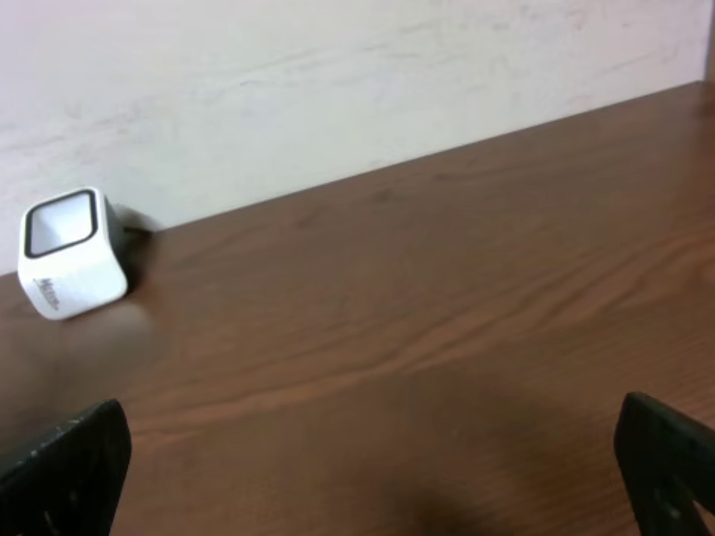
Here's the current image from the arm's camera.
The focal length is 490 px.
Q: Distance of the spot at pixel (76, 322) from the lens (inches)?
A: It's about 18.6 inches away.
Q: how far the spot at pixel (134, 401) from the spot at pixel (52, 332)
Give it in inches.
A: Estimated: 6.8 inches.
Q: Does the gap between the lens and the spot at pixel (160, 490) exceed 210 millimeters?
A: yes
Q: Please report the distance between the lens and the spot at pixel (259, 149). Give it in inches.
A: The spot at pixel (259, 149) sits about 22.6 inches away.
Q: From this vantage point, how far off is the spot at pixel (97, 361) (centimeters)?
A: Somewhere near 41.1 centimeters.
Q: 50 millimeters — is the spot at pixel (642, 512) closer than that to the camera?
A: no
